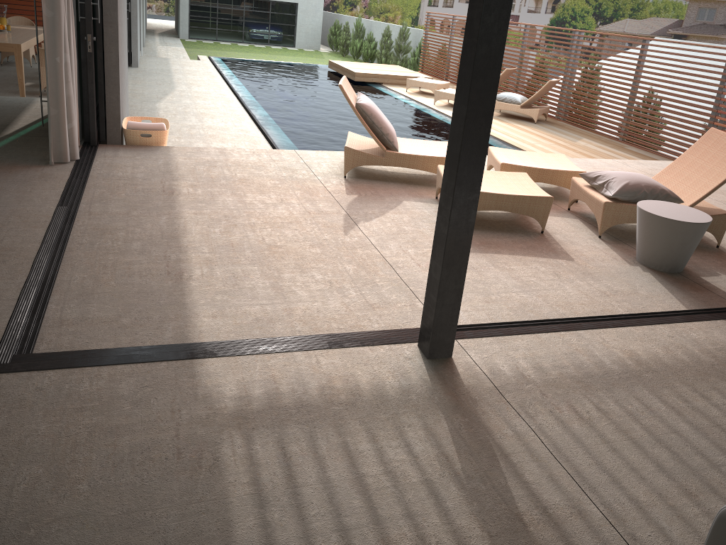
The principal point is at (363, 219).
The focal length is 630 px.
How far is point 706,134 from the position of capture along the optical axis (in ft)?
17.2

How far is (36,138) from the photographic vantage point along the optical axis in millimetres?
5779

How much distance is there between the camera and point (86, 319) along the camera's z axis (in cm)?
290

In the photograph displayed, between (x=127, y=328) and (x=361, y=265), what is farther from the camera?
(x=361, y=265)

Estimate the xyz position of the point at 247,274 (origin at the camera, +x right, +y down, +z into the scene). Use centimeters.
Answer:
(-65, 31, 354)

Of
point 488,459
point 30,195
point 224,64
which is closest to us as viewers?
point 488,459

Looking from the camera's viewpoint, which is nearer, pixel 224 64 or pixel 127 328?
pixel 127 328

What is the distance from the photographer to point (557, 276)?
13.1ft

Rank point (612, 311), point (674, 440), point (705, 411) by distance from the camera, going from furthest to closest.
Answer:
point (612, 311) > point (705, 411) > point (674, 440)

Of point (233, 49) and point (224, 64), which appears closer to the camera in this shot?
point (224, 64)

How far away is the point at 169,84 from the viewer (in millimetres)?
11642

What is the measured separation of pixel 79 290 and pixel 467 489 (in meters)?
2.14

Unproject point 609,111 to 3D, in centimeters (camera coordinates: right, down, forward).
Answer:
(435, -192, 1105)

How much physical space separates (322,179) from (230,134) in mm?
3122

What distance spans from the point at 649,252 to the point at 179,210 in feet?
10.7

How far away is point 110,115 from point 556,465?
506 cm

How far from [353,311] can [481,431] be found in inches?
41.2

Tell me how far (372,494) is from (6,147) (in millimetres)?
4813

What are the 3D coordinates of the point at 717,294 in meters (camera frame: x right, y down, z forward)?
(2.25, 0.48, 3.97)

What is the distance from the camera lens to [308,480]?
206 centimetres

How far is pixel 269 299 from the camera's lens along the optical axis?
329cm

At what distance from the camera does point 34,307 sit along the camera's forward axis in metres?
2.94

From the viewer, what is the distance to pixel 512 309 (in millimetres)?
3466
